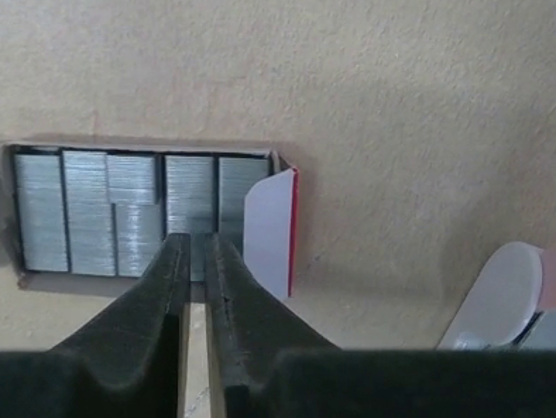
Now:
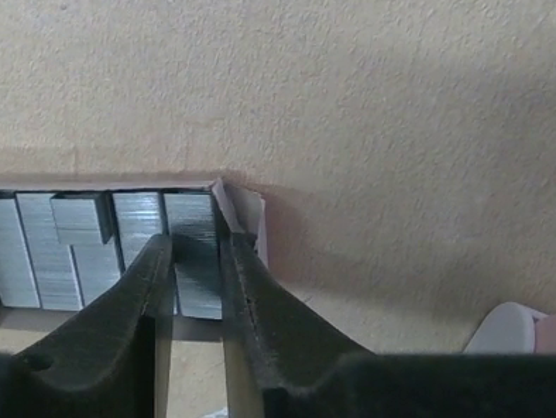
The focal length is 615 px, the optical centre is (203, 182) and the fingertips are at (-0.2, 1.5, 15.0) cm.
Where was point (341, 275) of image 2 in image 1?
[354, 227]
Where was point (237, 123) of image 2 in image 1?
[259, 81]
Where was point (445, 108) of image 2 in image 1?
[450, 62]
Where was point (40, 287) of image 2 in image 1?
[71, 249]
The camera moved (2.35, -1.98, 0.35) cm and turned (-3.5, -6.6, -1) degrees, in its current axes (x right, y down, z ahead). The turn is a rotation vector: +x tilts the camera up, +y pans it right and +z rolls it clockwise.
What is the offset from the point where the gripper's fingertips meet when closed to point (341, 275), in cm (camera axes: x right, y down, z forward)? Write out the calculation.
Same point in image 1: (354, 227)
Lens distortion: small
Without the rotation = (354, 227) rotated by (3.5, 6.6, 1) degrees = (431, 194)
Disparity in x = 431 - 341 = 90 px
Pixels from centre = 431 - 203 = 228 px
Depth = (focal length * move right - pixels from centre * move ahead) / disparity = (615 * 2.35 - 228 * 0.35) / 90 = (1445.25 - 79.8) / 90 = 1365.45 / 90 = 15.2 cm
Right of the camera = (x - centre x) * depth / focal length = (341 - 203) * 15.2 / 615 = 3.4 cm
Down from the camera = (y - centre y) * depth / focal length = (275 - 182) * 15.2 / 615 = 2.3 cm
From the fingertips = (right, down, depth) - fingertips = (3.4, 2.3, 15.2) - (-0.2, 1.5, 15.0) = (3.6, 0.8, 0.2) cm
Between the fingers? maybe
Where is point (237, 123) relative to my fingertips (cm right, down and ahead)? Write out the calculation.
Same point in image 1: (259, 81)
Lens distortion: small
Without the rotation = (259, 81) rotated by (3.5, 6.6, 1) degrees = (335, 41)
Disparity in x = 335 - 237 = 98 px
Pixels from centre = 335 - 203 = 132 px
Depth = (focal length * move right - pixels from centre * move ahead) / disparity = (615 * 2.35 - 132 * 0.35) / 98 = (1445.25 - 46.2) / 98 = 1399.05 / 98 = 14.3 cm
Right of the camera = (x - centre x) * depth / focal length = (237 - 203) * 14.3 / 615 = 0.8 cm
Down from the camera = (y - centre y) * depth / focal length = (123 - 182) * 14.3 / 615 = -1.4 cm
From the fingertips = (right, down, depth) - fingertips = (0.8, -1.4, 14.3) - (-0.2, 1.5, 15.0) = (1.0, -2.9, -0.7) cm
Between the fingers? no
